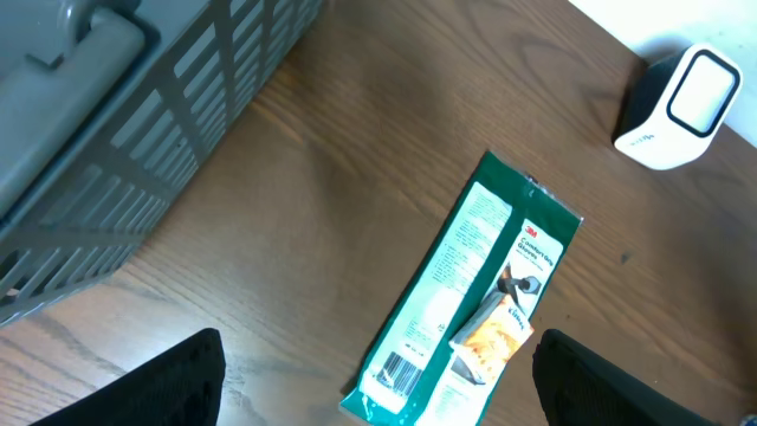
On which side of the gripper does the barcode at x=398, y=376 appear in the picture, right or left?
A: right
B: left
A
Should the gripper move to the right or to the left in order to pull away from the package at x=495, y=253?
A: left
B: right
A
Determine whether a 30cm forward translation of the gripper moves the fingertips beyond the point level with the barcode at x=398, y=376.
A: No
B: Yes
B
